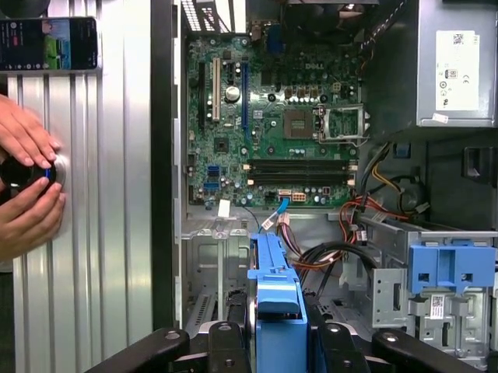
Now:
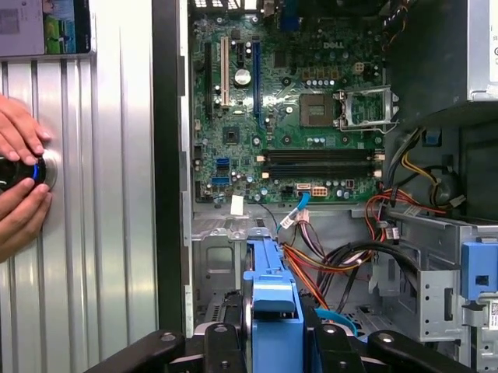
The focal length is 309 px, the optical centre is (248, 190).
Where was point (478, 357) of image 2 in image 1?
[421, 341]
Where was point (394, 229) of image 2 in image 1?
[362, 232]
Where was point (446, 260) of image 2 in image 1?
[398, 260]
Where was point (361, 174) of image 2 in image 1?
[337, 182]
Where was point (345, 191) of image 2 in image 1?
[322, 197]
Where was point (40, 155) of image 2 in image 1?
[52, 161]
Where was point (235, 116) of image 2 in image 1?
[225, 129]
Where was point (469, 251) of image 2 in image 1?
[413, 253]
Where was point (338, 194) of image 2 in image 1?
[316, 200]
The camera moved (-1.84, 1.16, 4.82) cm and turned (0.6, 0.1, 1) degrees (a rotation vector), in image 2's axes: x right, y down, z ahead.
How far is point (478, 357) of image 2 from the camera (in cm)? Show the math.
Same point in image 1: (421, 341)
Lens distortion: small
Corrected for the turn = (421, 341) rotated by (-0.6, -0.1, -1) degrees = (424, 342)
Parallax in x = 424 - 478 = -54 px
Pixels from centre = 424 - 248 = 176 px
Depth = (focal length · move right - pixels from centre · move ahead) / parallax = (309 · (-1.84) - 176 · 4.82) / (-54) = (-568.56 - 848.32) / (-54) = -1416.88 / (-54) = 26.2 cm
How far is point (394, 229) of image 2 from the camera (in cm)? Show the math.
Same point in image 1: (362, 232)
Lens distortion: small
Corrected for the turn = (362, 232) rotated by (-0.6, -0.1, -1) degrees = (362, 233)
Parallax in x = 362 - 394 = -32 px
Pixels from centre = 362 - 248 = 114 px
Depth = (focal length · move right - pixels from centre · move ahead) / parallax = (309 · (-1.84) - 114 · 4.82) / (-32) = (-568.56 - 549.48) / (-32) = -1118.04 / (-32) = 34.9 cm
